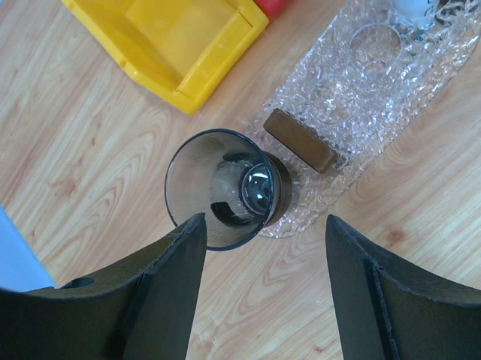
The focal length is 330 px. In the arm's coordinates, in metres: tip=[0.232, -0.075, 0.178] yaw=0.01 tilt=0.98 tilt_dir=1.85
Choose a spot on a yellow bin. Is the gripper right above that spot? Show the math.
Yellow bin: at (176, 41)
Where the gripper would land: (329, 208)
Gap right in the picture ≈ -0.168 m
Gap up in the picture ≈ 0.182 m
Picture right, in the arm's axes = (cos(yaw), sin(yaw)) = (cos(0.01), sin(0.01)) = (1.000, 0.010)
Picture up, in the arm's axes = (-sin(yaw), cos(yaw)) = (-0.010, 1.000)
Move = gap right × picture right + gap up × picture up = -0.168 × (1.000, 0.010) + 0.182 × (-0.010, 1.000) = (-0.170, 0.180) m
Target = tip + move = (0.232, -0.075) + (-0.170, 0.180) = (0.062, 0.105) m
Distance to move = √((-0.170)² + 0.180²) = 0.248 m
Lined up (within 0.02 m)? 0.248 ≥ 0.02, so no
